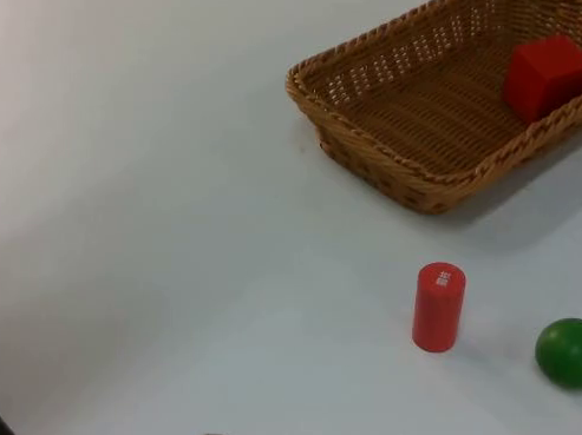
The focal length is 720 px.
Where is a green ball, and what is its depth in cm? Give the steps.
Pixel: (574, 348)
Edges: (574, 318), (574, 388)
Size in the image = 388 − 318 = 70 px
Physical size ≈ 4.2 cm
Depth = focal length × physical size / size in the image = 720 × 4.2 / 70 = 43.2 cm
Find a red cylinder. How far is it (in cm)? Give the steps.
Pixel: (439, 295)
Edges: (416, 304), (460, 309)
Size in the image = √((460 − 416)² + (309 − 304)²) = 44 px
Physical size ≈ 2.7 cm
Depth = focal length × physical size / size in the image = 720 × 2.7 / 44 = 44.2 cm
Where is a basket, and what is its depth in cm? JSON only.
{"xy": [405, 106], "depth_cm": 64.9}
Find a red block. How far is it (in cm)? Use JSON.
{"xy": [550, 71], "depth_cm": 57.8}
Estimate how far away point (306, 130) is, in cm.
65.5
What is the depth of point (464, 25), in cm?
67.9
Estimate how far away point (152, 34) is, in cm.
79.0
